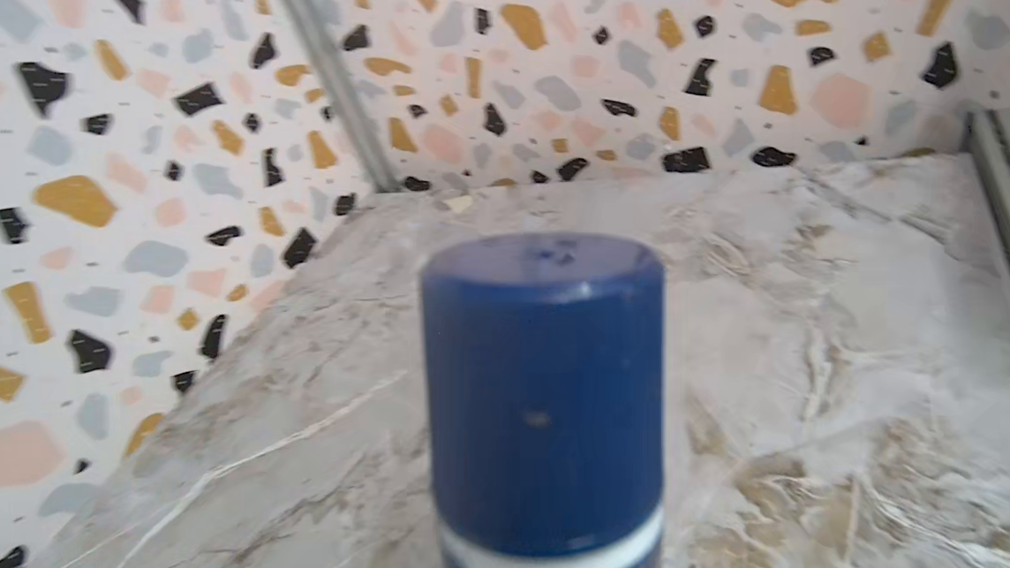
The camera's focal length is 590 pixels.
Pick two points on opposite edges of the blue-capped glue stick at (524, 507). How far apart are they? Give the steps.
Actual span ≈ 2.3 cm
Edges: (436, 507), (660, 507)
Span in the image = 660 - 436 = 224 px
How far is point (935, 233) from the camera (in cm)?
48.5
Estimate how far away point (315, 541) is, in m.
0.418
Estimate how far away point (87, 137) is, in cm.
53.8
